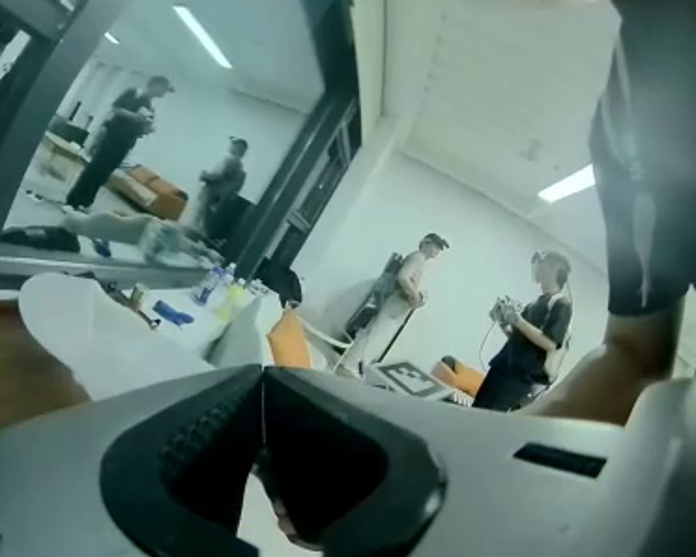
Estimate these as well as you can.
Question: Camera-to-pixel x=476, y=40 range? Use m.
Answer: 1.7

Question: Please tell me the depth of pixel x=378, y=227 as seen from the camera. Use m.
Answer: 3.7

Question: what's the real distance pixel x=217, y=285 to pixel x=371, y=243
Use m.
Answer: 2.7

